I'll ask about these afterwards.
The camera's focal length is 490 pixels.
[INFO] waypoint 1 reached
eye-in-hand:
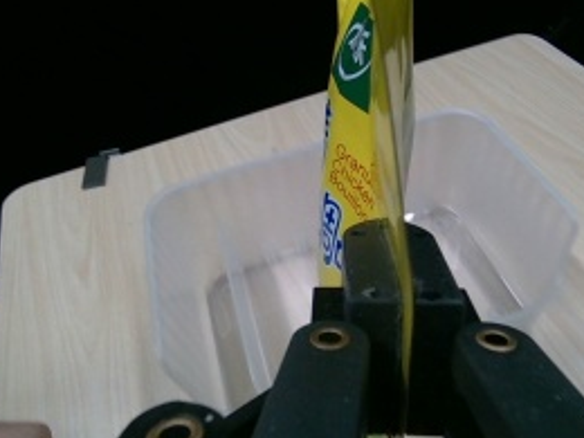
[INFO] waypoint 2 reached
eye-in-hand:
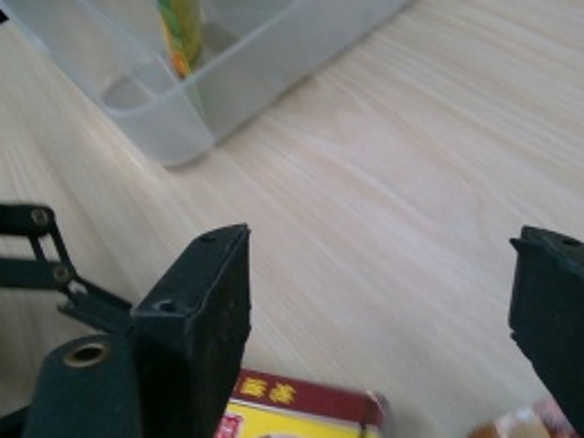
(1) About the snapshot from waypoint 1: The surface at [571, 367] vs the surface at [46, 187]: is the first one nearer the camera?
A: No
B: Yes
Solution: B
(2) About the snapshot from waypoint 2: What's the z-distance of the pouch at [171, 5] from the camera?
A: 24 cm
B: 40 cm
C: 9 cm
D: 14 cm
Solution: A
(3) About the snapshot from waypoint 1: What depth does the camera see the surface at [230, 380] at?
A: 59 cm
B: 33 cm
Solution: B
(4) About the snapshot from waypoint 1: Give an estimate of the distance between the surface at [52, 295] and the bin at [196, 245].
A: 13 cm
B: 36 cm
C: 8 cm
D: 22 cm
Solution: A
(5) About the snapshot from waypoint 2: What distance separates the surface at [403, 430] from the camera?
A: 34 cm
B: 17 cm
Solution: B
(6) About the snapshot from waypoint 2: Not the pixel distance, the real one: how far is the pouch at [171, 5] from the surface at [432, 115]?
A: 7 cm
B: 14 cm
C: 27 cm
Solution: B
